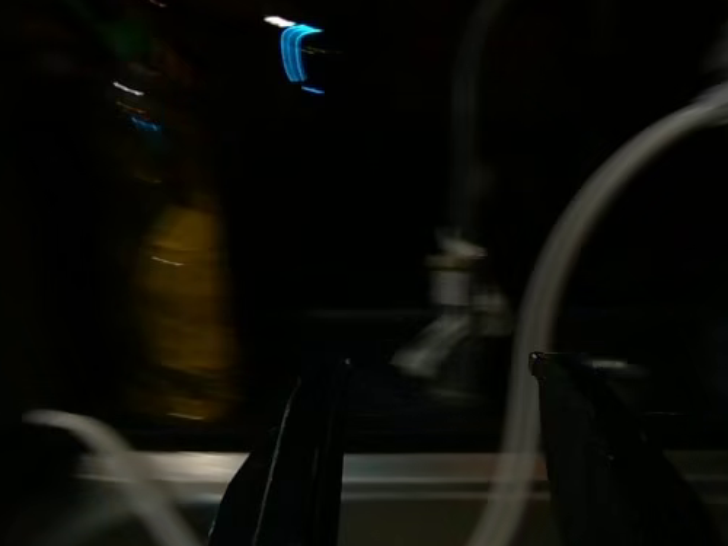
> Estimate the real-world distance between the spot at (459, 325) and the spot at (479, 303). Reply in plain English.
Roughly 2.0 cm in a straight line.
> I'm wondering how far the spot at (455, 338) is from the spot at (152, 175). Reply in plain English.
I'd say 22.7 cm.
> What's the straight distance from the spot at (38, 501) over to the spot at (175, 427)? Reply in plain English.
I get 9.1 cm.
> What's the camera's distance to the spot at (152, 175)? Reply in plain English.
Estimated at 40.0 cm.
